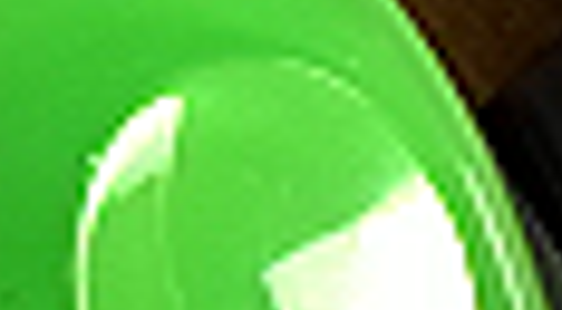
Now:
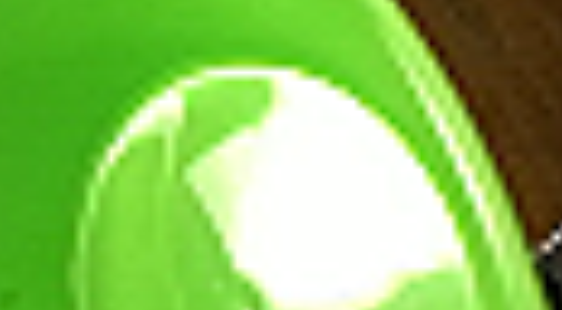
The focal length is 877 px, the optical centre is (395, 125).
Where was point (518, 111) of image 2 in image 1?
hidden
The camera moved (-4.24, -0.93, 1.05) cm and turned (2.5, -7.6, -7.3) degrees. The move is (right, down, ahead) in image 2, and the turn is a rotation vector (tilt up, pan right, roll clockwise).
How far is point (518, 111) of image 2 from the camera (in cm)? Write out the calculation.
Match in image 1: hidden, so can't triangulate
Depth by eye ~ 116.7 cm
